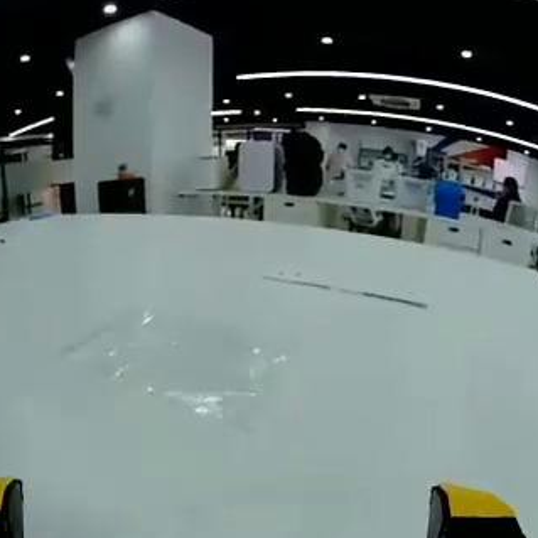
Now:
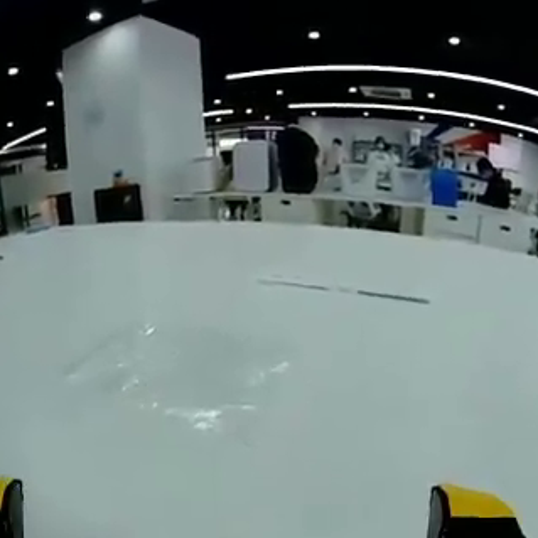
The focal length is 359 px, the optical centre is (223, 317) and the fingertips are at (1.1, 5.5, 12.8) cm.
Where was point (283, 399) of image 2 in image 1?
[284, 392]
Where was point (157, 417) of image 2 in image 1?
[156, 403]
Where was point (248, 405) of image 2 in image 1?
[249, 393]
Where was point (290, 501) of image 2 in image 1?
[290, 490]
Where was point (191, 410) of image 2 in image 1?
[191, 395]
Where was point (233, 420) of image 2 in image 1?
[234, 407]
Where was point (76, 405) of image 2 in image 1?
[75, 387]
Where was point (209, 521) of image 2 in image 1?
[209, 508]
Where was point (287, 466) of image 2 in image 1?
[287, 456]
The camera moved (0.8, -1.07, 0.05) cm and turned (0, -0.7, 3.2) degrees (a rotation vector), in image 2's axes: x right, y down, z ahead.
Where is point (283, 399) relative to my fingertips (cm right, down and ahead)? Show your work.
In image 1: (284, 392)
Lens distortion: too large to triangulate
Estimated depth ~ 32.5 cm
Right of the camera ~ 5.6 cm
Down from the camera ~ 7.7 cm
From the fingertips = (right, down, depth) - fingertips = (5.6, 7.7, 32.5) - (1.1, 5.5, 12.8) = (4.5, 2.2, 19.7) cm
Would the fingertips close on that exact spot? no
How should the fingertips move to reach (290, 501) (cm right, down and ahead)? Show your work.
In image 1: (290, 490)
Lens distortion: too large to triangulate
Estimated depth ~ 21.7 cm
Right of the camera ~ 4.6 cm
Down from the camera ~ 12.5 cm
From the fingertips = (right, down, depth) - fingertips = (4.6, 12.5, 21.7) - (1.1, 5.5, 12.8) = (3.5, 7.0, 8.9) cm
Would the fingertips close on that exact spot? no
